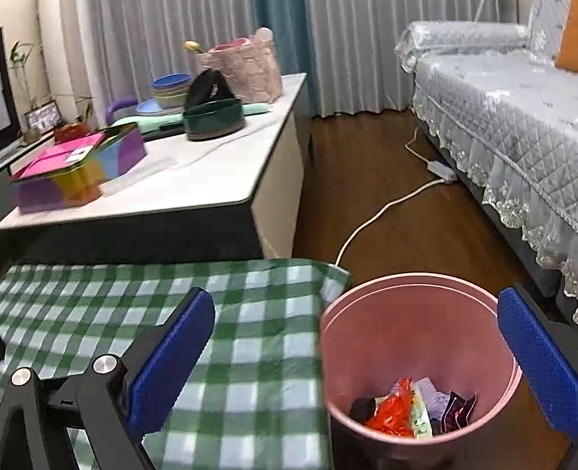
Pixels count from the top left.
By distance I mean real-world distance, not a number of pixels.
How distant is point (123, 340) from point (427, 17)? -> 2.27m
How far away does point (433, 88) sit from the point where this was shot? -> 1.22m
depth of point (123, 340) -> 0.40m
